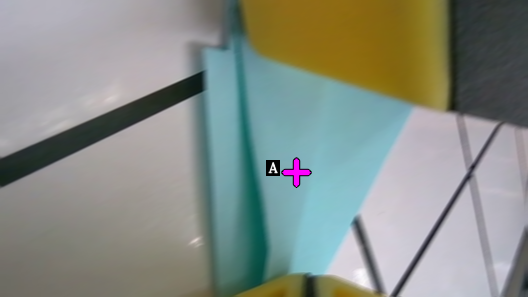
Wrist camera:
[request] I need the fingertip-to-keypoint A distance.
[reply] 1.2 inches
